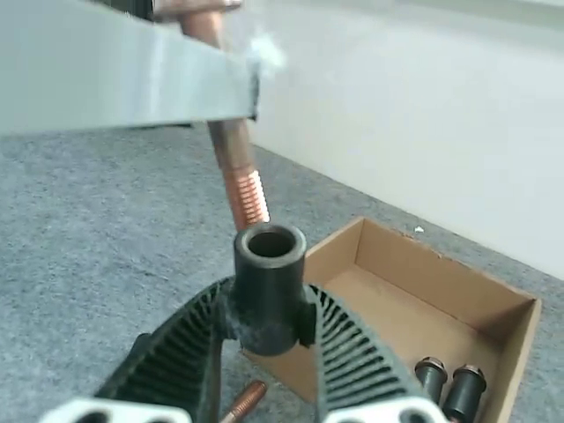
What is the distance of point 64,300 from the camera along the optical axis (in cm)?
28.6

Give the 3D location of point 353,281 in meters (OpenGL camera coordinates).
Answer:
(0.055, -0.062, -0.354)

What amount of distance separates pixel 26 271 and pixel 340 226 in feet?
0.960

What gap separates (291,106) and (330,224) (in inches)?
8.08

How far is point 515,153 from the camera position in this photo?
15.96 inches

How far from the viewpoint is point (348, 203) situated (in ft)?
1.618

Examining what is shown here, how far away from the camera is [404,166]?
1.584ft

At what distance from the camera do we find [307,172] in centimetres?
55.7

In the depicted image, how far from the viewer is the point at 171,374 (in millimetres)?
84

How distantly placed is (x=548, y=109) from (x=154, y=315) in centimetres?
39.2

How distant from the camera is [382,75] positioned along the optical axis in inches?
18.31

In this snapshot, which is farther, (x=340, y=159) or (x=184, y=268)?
(x=340, y=159)

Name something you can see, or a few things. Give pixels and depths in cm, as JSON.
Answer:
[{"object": "black sleeve", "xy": [264, 282], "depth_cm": 9.6}, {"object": "loose bolt", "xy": [244, 402], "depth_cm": 23.3}]

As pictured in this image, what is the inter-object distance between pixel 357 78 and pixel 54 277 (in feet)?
1.254

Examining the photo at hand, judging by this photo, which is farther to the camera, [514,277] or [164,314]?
[514,277]

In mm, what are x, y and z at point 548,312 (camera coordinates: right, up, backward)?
(233, -91, -362)

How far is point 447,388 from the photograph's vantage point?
267mm

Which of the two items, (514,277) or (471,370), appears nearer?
(471,370)
